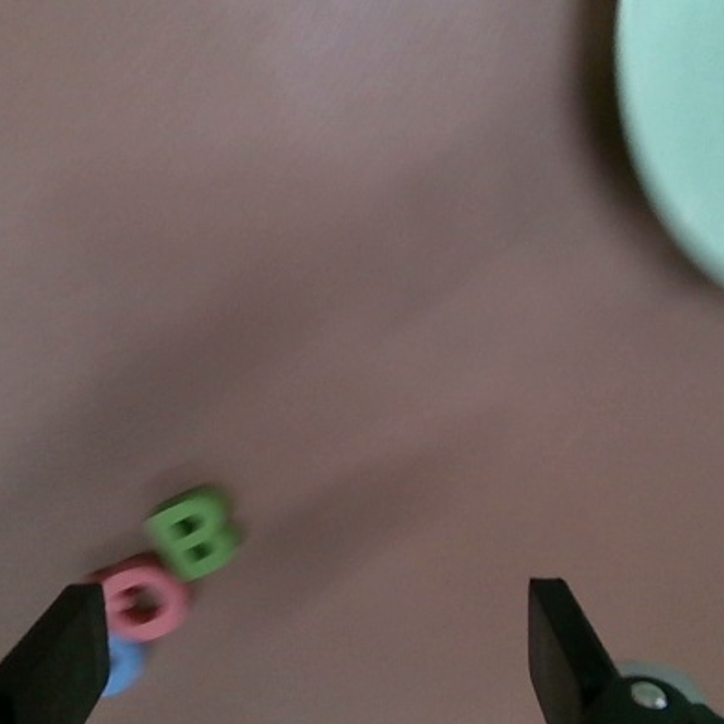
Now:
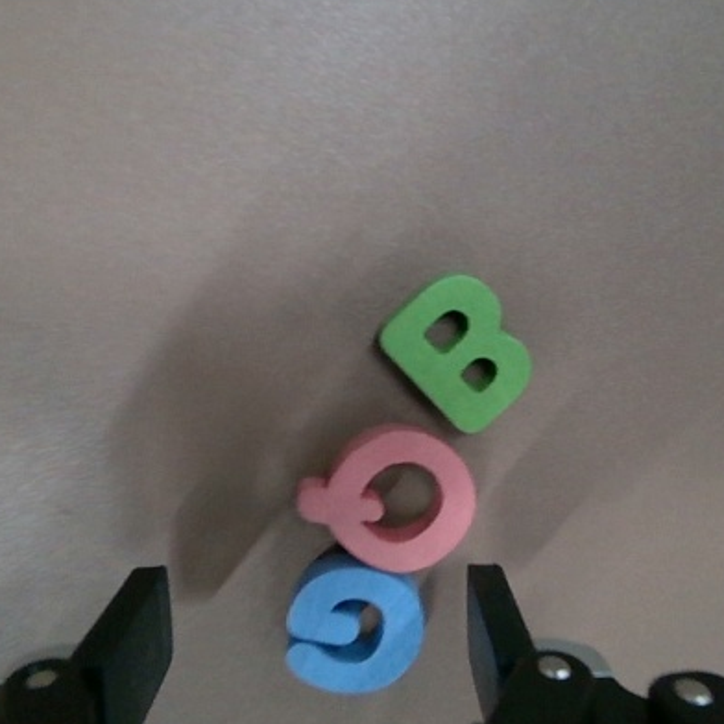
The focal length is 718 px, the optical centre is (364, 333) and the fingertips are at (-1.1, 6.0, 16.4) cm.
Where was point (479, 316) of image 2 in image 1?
[203, 525]
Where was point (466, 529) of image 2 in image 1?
[178, 625]
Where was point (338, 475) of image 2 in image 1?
[106, 584]
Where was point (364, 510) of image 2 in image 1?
[119, 603]
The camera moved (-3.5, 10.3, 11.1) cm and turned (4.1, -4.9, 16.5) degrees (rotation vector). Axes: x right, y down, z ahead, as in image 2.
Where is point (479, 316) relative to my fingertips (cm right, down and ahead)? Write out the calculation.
In image 1: (203, 525)
Lens distortion: small
Without the rotation = (203, 525) rotated by (-4.1, 4.9, -16.5) degrees = (331, 608)
Shift in y = 608 - 316 = 292 px
Pixels from centre = 608 - 333 = 275 px
Depth = (focal length * move down - pixels from centre * move ahead) / shift = (718 * 10.3 - 275 * 11.1) / 292 = (7395.4 - 3052.5) / 292 = 4342.9 / 292 = 14.9 cm
Right of the camera = (x - centre x) * depth / focal length = (479 - 364) * 14.9 / 718 = 2.4 cm
Down from the camera = (y - centre y) * depth / focal length = (316 - 333) * 14.9 / 718 = -0.4 cm
Offset = (right, down, depth) - fingertips = (2.4, -0.4, 14.9) - (-1.1, 6.0, 16.4) = (3.5, -6.4, -1.5) cm
Between the fingers? no
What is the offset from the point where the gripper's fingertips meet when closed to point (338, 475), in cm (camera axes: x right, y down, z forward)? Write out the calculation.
In image 1: (106, 584)
Lens distortion: small
Without the rotation = (106, 584) rotated by (-4.1, 4.9, -16.5) degrees = (255, 692)
Shift in y = 692 - 475 = 217 px
Pixels from centre = 692 - 333 = 359 px
Depth = (focal length * move down - pixels from centre * move ahead) / shift = (718 * 10.3 - 359 * 11.1) / 217 = (7395.4 - 3984.9) / 217 = 3410.5 / 217 = 15.7 cm
Right of the camera = (x - centre x) * depth / focal length = (338 - 364) * 15.7 / 718 = -0.6 cm
Down from the camera = (y - centre y) * depth / focal length = (475 - 333) * 15.7 / 718 = 3.1 cm
Offset = (right, down, depth) - fingertips = (-0.6, 3.1, 15.7) - (-1.1, 6.0, 16.4) = (0.5, -2.9, -0.7) cm
Between the fingers? no
